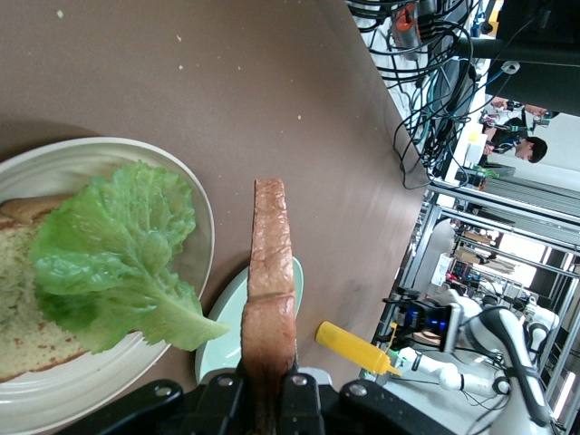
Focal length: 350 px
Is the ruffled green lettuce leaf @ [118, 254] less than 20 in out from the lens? yes
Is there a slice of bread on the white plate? Yes, there is a slice of bread on the white plate.
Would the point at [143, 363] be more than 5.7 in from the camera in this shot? yes
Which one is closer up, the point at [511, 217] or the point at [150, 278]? That would be the point at [150, 278].
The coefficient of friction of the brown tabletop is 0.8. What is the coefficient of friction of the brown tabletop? The coefficient of friction of the brown tabletop is 0.8.
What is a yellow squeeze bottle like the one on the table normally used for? It is normally used for holding and dispensing a condiment or sauce.
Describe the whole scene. A gripper holds a long pinkish-brown strip of food above a brown table, beside a white plate with bread and a green lettuce leaf. A pale green dish and a yellow bottle are also on the table. In the background are tangled cables, metal framing, a white robot arm and a person with dark hair.
